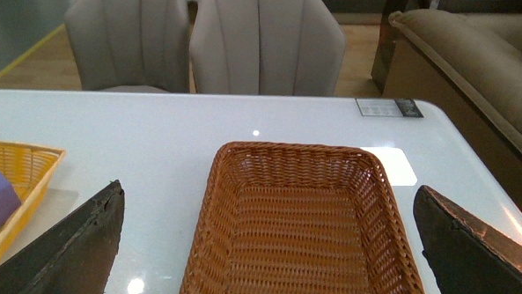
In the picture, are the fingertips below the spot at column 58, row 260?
no

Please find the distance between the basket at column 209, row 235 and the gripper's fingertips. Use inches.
14.0 inches

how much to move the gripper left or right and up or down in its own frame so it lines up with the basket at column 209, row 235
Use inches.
left 1.8 inches / down 10.8 inches

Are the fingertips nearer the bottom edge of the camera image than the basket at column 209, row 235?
no

